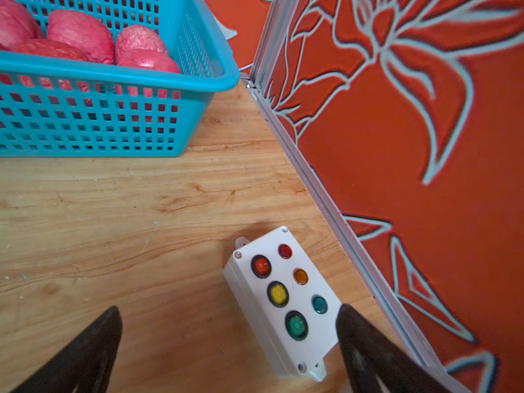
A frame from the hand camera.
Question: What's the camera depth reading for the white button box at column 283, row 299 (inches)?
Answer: 6.1 in from the camera.

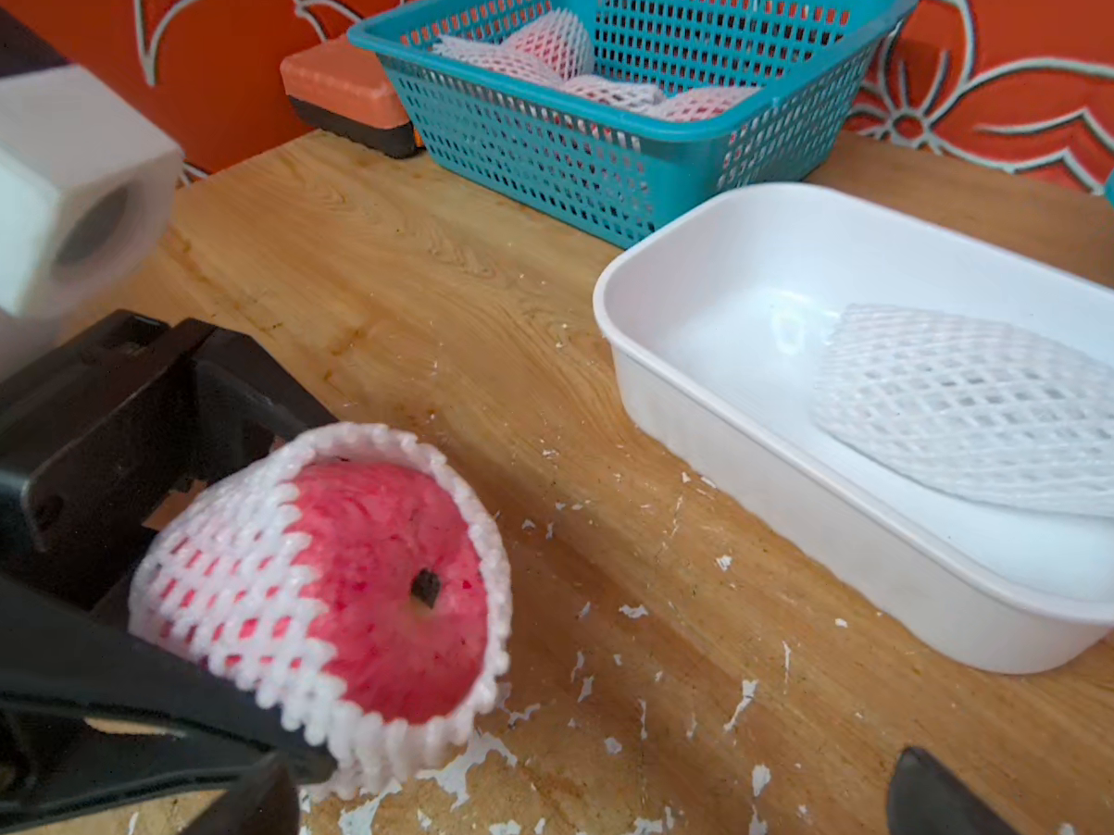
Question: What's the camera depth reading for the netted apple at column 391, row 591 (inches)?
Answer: 5.5 in from the camera.

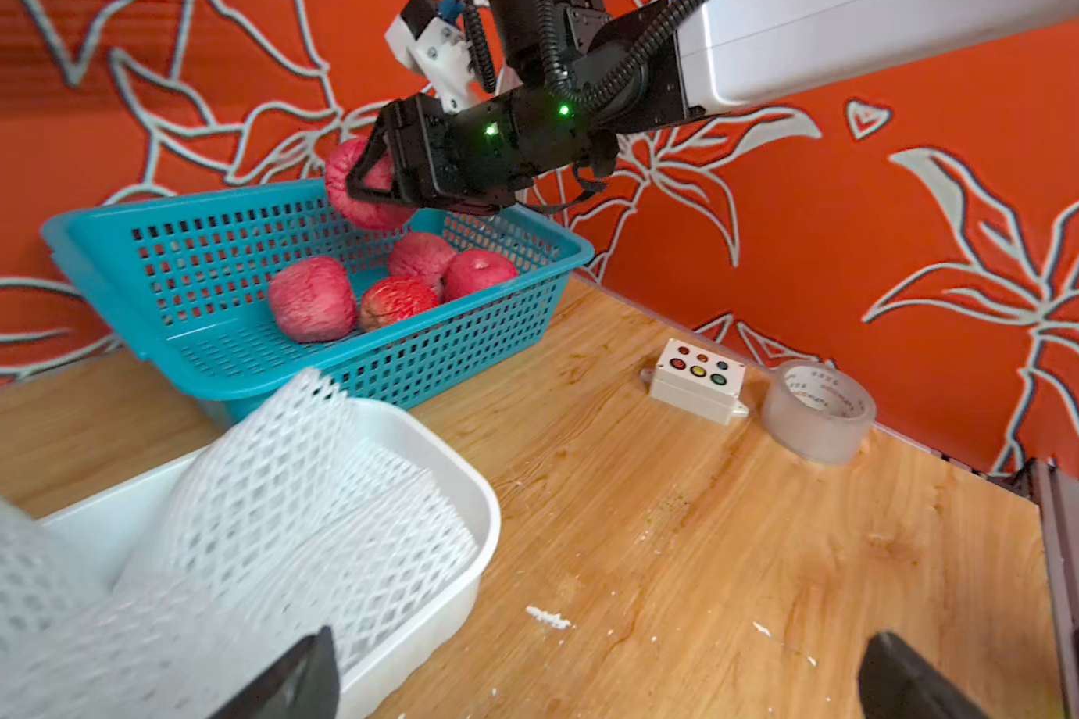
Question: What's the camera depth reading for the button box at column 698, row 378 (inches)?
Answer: 19.7 in from the camera.

